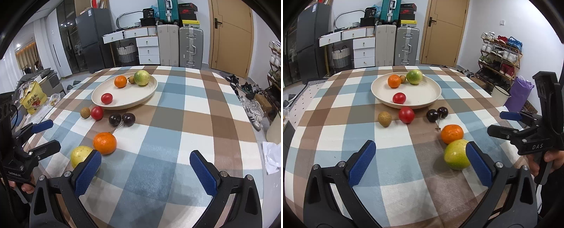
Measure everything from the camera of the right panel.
Q: Does the green fruit at (414,77) surpass 4 cm in width? Yes or no?
A: Yes
Q: The yellow-green fruit at (456,154) vs the brown longan at (384,118), which is nearer the lens? Use a full sentence.
A: Of the yellow-green fruit at (456,154) and the brown longan at (384,118), the one in front from the camera's view is the yellow-green fruit.
Q: From the brown longan at (384,118), how far is the small brown fruit at (403,78), in cm? Use a full sentence.
A: Taking depth into account, the brown longan at (384,118) and the small brown fruit at (403,78) are 22.2 cm apart.
Q: Given the door at (444,31) and the small brown fruit at (403,78), return the one farther from the camera. Use a full sentence.
A: Depth comparison of the door at (444,31) and the small brown fruit at (403,78): the farther is the door.
Q: Which lies at a shorter distance from the camera: the green fruit at (414,77) or the shoe rack at (501,54)? Use a full sentence.
A: Measured from the camera, the closer of the green fruit at (414,77) and the shoe rack at (501,54) is the green fruit.
